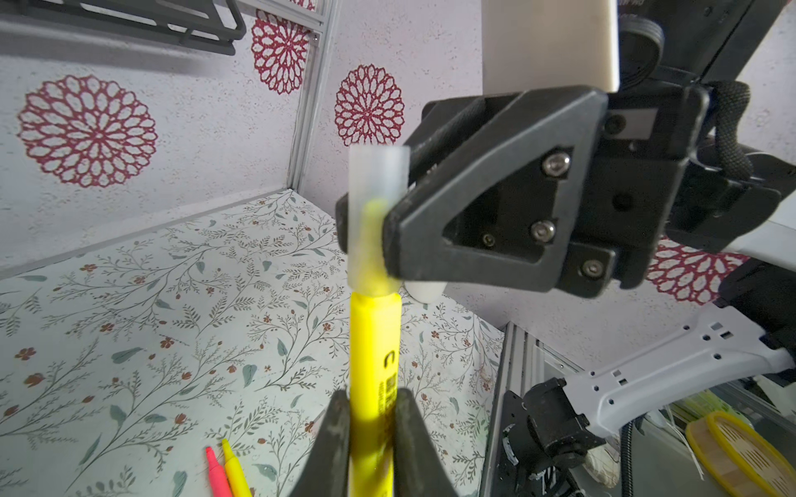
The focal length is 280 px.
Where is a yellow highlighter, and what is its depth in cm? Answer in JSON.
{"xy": [377, 164], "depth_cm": 6.9}
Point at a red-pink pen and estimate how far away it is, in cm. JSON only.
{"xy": [217, 468], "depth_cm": 31.5}
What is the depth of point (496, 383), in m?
0.567
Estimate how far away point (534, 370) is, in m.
0.621
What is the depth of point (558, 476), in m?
0.443
